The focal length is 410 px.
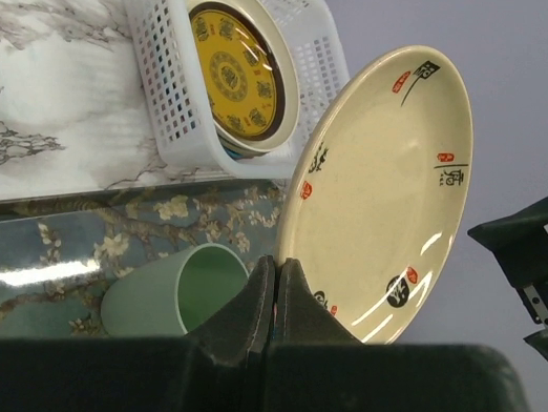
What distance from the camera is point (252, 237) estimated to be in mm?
513

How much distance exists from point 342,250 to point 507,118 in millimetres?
637

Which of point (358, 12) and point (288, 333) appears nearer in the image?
point (288, 333)

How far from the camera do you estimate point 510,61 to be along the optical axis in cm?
67.5

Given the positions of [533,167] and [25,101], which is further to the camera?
[533,167]

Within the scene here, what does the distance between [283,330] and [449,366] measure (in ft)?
0.18

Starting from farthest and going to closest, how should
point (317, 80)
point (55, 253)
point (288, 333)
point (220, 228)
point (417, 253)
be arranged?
point (317, 80) > point (220, 228) > point (55, 253) > point (417, 253) > point (288, 333)

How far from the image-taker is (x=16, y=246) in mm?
295

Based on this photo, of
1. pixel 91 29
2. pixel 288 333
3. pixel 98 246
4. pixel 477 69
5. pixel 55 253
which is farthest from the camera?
pixel 477 69

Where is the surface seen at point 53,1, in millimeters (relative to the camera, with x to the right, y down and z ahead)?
(-190, -176, 369)

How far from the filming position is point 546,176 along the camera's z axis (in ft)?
2.16

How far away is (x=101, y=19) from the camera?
406 millimetres

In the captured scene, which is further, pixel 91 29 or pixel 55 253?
pixel 91 29

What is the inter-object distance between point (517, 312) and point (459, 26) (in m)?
0.52

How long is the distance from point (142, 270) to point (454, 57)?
0.67 metres

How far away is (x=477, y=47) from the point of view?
2.298 feet

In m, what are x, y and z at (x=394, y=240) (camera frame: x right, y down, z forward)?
(0.067, 0.019, 0.226)

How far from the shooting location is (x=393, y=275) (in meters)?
0.23

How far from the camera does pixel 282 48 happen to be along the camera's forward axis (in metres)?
0.53

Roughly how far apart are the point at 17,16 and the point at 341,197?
12.48 inches

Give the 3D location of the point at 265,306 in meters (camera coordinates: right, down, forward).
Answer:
(-0.002, 0.025, 0.100)

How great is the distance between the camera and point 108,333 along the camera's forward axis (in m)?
0.33

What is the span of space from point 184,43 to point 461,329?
0.70 m
